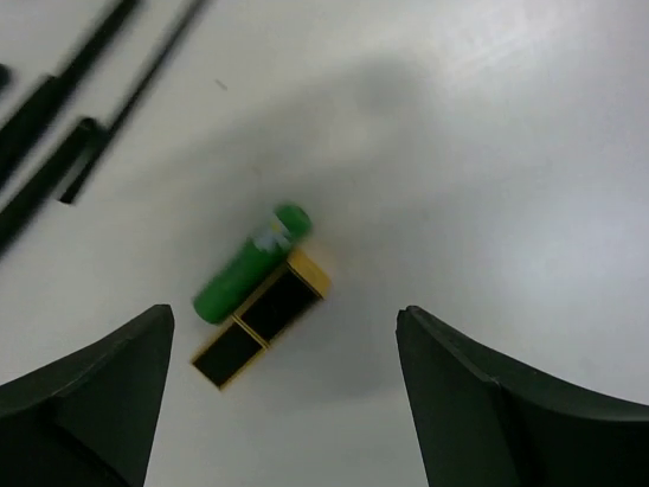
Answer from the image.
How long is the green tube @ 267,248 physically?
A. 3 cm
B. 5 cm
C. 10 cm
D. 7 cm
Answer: D
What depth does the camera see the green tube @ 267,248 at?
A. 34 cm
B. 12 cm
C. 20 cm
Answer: C
